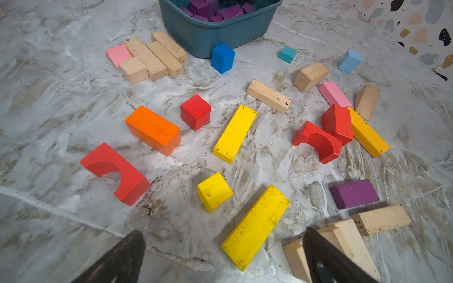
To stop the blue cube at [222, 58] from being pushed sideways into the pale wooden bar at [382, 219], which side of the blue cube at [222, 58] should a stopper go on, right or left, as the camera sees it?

right

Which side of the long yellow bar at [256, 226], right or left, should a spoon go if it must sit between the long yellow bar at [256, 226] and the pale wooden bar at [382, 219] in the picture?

right

